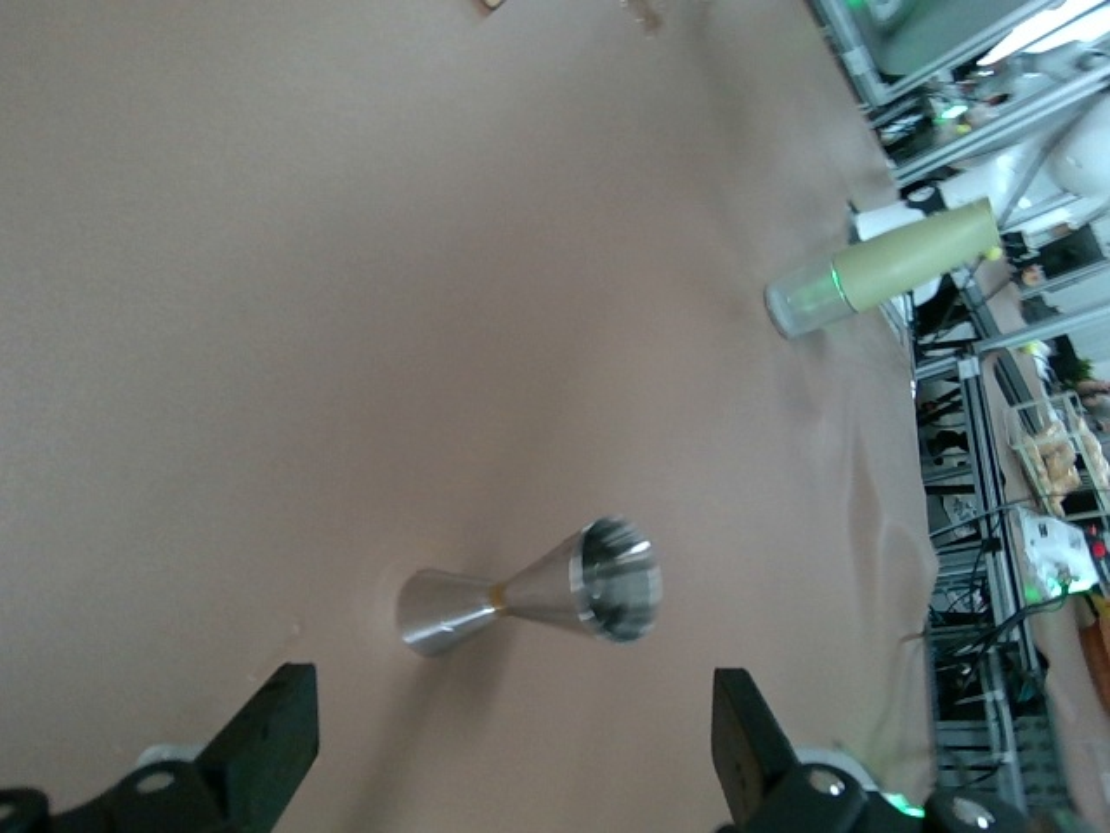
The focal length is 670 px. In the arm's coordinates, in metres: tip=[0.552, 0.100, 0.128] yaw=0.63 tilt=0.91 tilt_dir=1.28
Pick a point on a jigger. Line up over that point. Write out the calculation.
Jigger: pixel (595, 585)
Going straight down, the gripper lands at: (269, 695)
Gap right in the picture ~ 0.085 m
Gap up in the picture ~ 0.039 m
Picture right, in the arm's axes = (cos(yaw), sin(yaw)) = (cos(0.63), sin(0.63)) = (0.808, 0.589)
Picture up, in the arm's axes = (-sin(yaw), cos(yaw)) = (-0.589, 0.808)
Move = gap right * picture right + gap up * picture up = 0.085 * (0.808, 0.589) + 0.039 * (-0.589, 0.808) = (0.046, 0.082) m
Target = tip + move = (0.552, 0.100) + (0.046, 0.082) = (0.598, 0.182) m
Length of the move = sqrt(0.046**2 + 0.082**2) = 0.094 m
Already lined up (within 0.02 m)? 0.094 >= 0.02, so no
